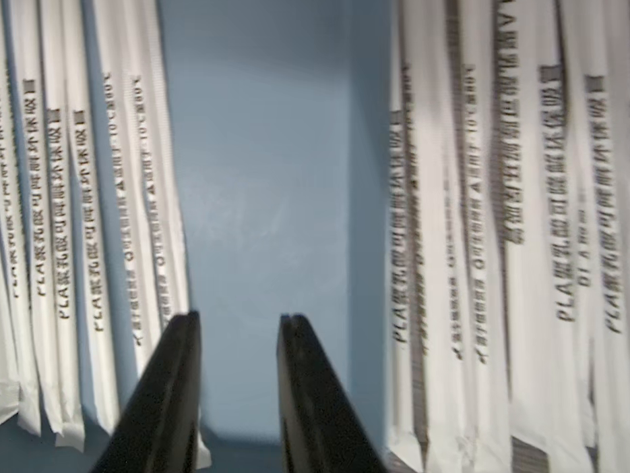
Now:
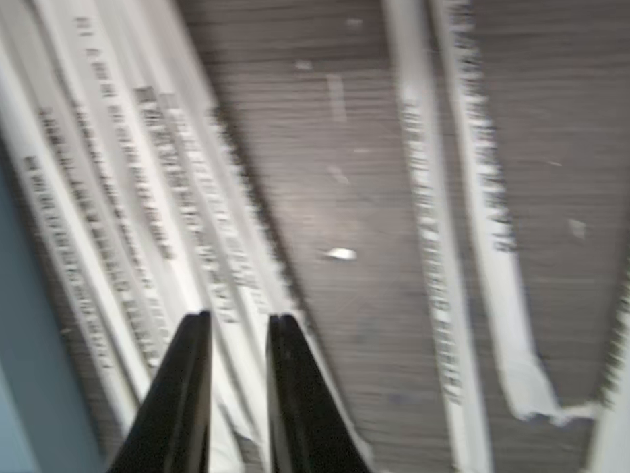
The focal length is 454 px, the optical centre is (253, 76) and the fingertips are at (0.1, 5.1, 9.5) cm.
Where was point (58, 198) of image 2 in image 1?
[418, 159]
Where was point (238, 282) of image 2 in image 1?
[583, 281]
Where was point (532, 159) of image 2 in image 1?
out of view
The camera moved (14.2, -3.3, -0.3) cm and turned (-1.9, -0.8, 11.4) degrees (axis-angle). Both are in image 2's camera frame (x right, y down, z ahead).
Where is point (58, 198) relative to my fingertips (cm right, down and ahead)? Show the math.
Same point in image 1: (418, 159)
Lens distortion: small
With the camera's turn undone = (418, 159) rotated by (1.9, 0.8, -11.4) degrees = (436, 109)
Disparity in x = 436 - 58 = 378 px
Pixels from centre = 436 - 253 = 183 px
Depth = (focal length · move right - pixels from centre · move ahead) / disparity = (454 · 14.2 - 183 · (-0.3)) / 378 = (6446.8 - (-54.9)) / 378 = 6501.7 / 378 = 17.2 cm
Right of the camera ≈ -7.4 cm
Down from the camera ≈ 4.3 cm
Offset = (right, down, depth) - fingertips = (-7.4, 4.3, 17.2) - (0.1, 5.1, 9.5) = (-7.5, -0.8, 7.7) cm
Is that point where the fingertips would close? no
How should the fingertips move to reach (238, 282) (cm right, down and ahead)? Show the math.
Same point in image 1: (583, 281)
Lens distortion: small
With the camera's turn undone = (583, 281) rotated by (1.9, 0.8, -11.4) degrees = (621, 196)
Disparity in x = 621 - 238 = 383 px
Pixels from centre = 621 - 253 = 368 px
Depth = (focal length · move right - pixels from centre · move ahead) / disparity = (454 · 14.2 - 368 · (-0.3)) / 383 = (6446.8 - (-110.4)) / 383 = 6557.2 / 383 = 17.1 cm
Right of the camera ≈ -0.6 cm
Down from the camera ≈ 7.2 cm
Offset = (right, down, depth) - fingertips = (-0.6, 7.2, 17.1) - (0.1, 5.1, 9.5) = (-0.7, 2.1, 7.6) cm
Is that point where the fingertips would close? no
